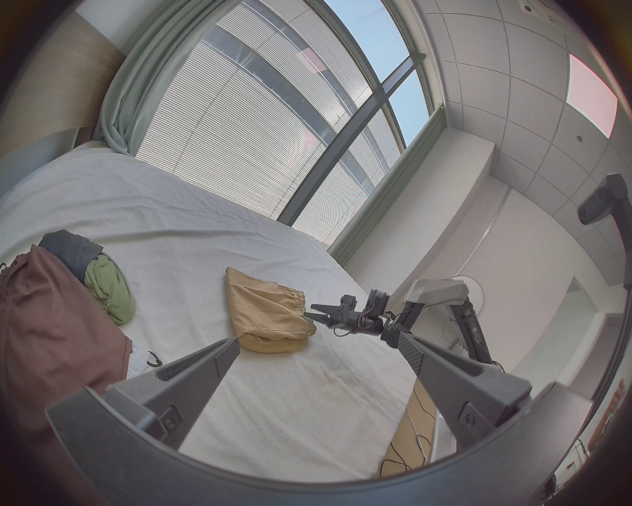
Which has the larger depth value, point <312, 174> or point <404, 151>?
point <404, 151>

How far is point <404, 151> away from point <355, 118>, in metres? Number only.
1.0

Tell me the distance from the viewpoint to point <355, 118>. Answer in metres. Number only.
1.3

